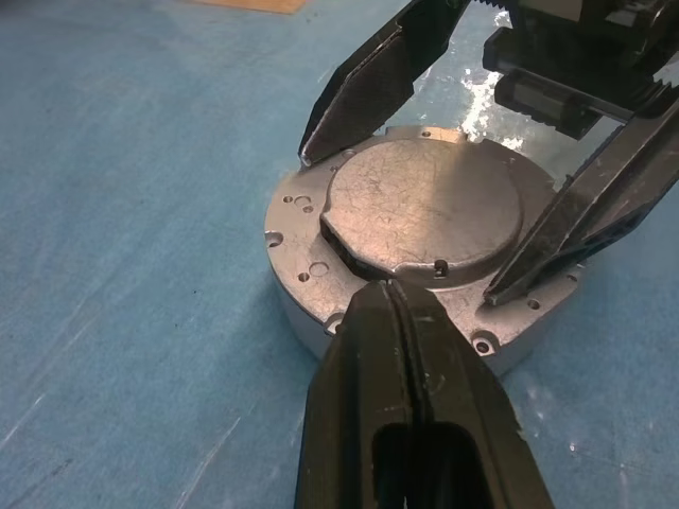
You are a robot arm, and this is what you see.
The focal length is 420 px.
1. Please tell me the depth of point (135, 311) as seen from the camera.
approx. 14.6 cm
2. Camera distance of point (440, 358)?
approx. 6.6 cm
3. Camera-to-point (221, 176) range?
approx. 19.1 cm
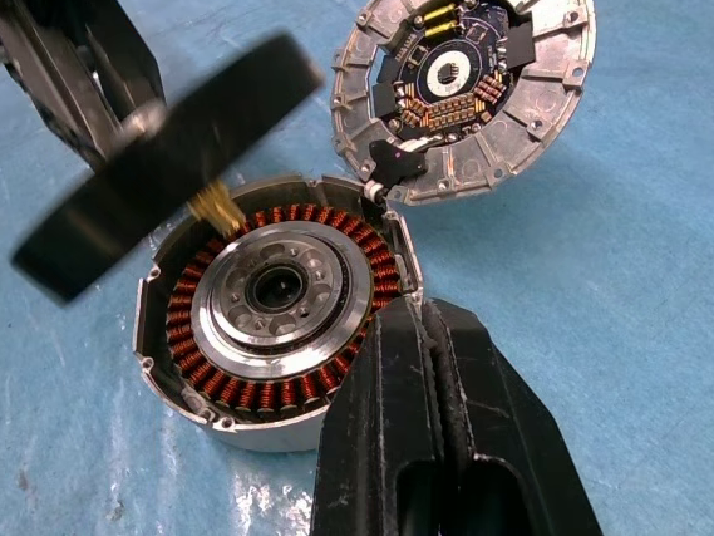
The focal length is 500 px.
4. Please tell me the depth of point (114, 375) as seen from the camera.
approx. 17.6 cm
5. Camera distance of point (296, 232)?
approx. 17.1 cm
6. Camera-to-point (196, 326) range?
approx. 15.7 cm
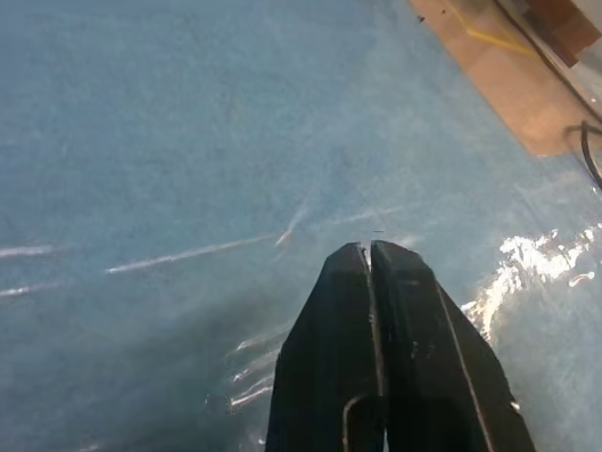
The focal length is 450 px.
7. Please tell me the depth of point (40, 62) as seen from the camera.
approx. 12.5 cm
8. Camera distance of point (512, 206)?
approx. 25.9 cm
9. Camera-to-point (551, 91) range?
approx. 51.5 cm
